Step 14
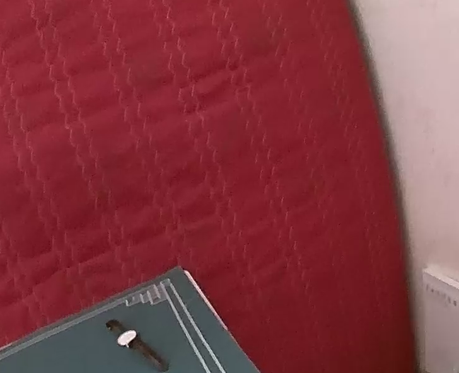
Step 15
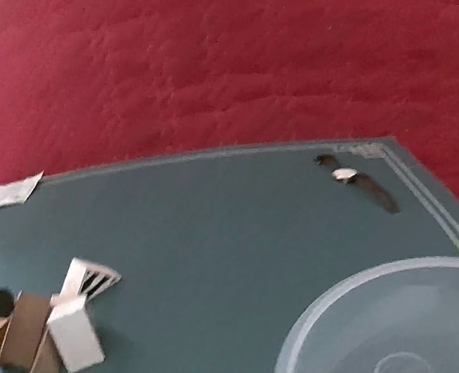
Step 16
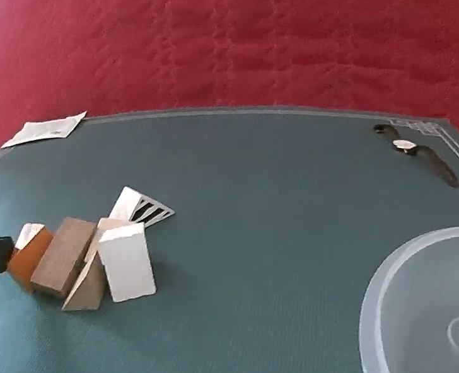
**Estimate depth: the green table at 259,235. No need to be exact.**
29 centimetres

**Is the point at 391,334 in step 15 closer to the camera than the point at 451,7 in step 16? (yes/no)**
yes

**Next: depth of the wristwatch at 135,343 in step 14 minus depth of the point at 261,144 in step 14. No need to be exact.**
-25 centimetres

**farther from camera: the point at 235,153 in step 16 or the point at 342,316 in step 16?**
the point at 235,153 in step 16

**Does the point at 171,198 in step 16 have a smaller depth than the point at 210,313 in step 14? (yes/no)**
yes

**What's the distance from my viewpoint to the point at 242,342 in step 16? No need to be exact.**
20 centimetres

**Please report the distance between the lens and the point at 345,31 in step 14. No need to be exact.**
75 centimetres

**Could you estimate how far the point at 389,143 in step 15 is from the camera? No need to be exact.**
60 centimetres

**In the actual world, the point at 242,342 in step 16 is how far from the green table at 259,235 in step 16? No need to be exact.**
11 centimetres

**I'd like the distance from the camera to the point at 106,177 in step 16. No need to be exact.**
42 centimetres

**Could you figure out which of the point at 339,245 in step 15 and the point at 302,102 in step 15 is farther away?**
the point at 302,102 in step 15

